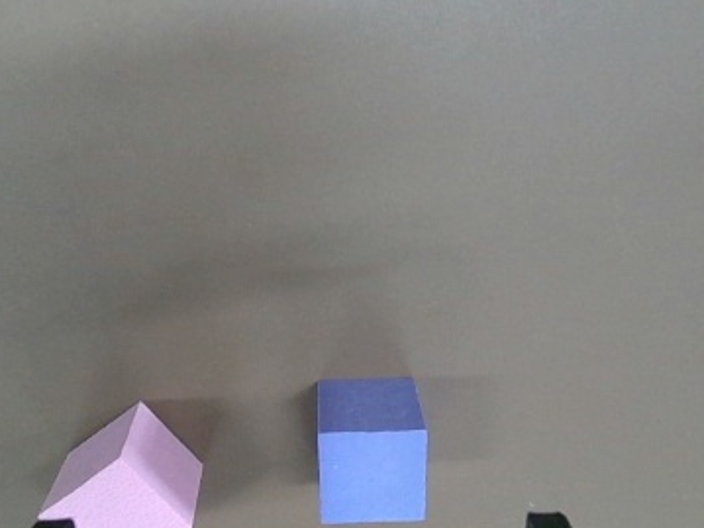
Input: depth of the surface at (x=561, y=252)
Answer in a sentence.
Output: I'd estimate 446 millimeters.
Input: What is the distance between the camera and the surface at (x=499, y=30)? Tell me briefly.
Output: Depth: 402 millimeters.
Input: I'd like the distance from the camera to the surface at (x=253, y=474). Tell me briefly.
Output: Looks like 486 millimeters.
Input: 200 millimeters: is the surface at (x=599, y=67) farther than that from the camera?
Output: Yep
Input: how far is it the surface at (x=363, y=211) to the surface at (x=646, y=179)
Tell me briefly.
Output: About 163 millimeters, straight-line.
